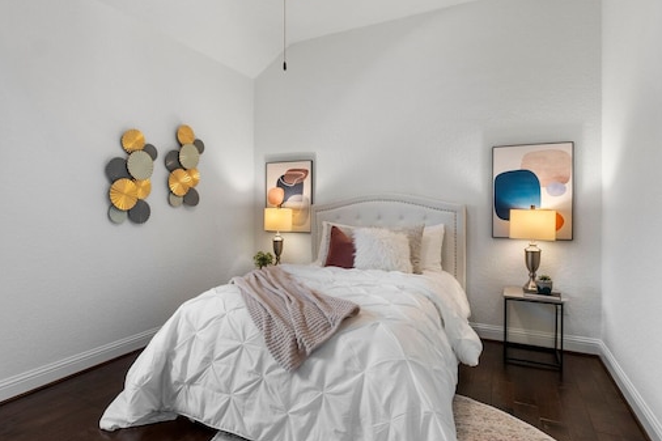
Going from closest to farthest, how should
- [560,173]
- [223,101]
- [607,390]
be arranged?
[607,390], [560,173], [223,101]

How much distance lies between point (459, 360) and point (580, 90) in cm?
244

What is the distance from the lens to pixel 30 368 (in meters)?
2.41

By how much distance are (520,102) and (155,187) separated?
131 inches

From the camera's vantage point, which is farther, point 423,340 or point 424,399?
point 423,340

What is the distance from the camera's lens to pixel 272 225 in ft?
13.2

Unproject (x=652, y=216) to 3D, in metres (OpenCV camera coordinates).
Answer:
(1.71, -0.02, 2.03)

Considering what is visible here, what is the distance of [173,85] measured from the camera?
3421 millimetres

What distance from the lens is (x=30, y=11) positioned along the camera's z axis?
7.80 feet

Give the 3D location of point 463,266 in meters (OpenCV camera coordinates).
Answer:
(1.21, 0.42, 3.43)

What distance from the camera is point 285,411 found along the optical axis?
1.71 metres

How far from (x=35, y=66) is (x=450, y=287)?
10.9 ft

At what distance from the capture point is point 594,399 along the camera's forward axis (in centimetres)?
240

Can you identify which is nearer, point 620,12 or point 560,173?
point 620,12

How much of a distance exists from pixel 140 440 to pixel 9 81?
2290mm

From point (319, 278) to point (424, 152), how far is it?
5.78 ft

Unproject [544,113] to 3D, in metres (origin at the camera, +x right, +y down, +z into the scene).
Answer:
(1.84, -0.93, 3.26)

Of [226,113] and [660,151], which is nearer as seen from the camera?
[660,151]

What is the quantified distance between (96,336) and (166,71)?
7.70 feet

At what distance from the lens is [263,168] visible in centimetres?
445

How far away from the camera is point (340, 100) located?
160 inches

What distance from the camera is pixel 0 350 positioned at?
225 centimetres

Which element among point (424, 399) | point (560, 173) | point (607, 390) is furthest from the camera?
point (560, 173)
